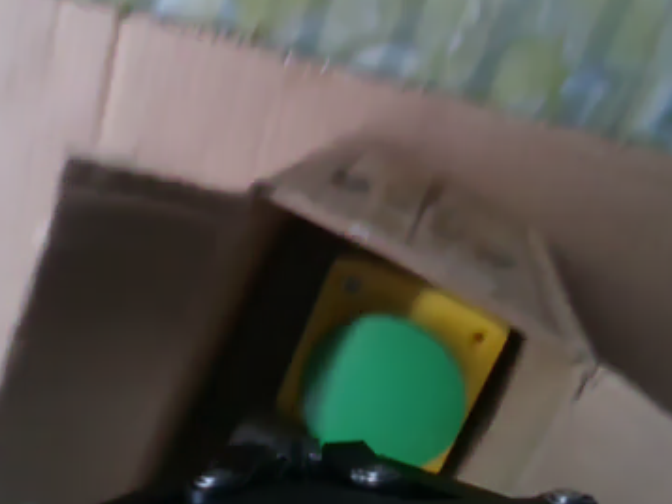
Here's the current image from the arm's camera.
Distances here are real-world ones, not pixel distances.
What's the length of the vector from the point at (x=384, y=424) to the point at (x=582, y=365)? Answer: 8.3 cm
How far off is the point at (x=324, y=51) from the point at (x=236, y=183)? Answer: 7.1 cm
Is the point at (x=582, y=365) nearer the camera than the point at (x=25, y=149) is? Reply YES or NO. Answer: YES
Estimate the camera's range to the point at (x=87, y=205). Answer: 20.9 cm
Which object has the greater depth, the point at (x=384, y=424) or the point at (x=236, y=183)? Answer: the point at (x=236, y=183)
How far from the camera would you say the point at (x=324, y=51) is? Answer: 37.1 cm
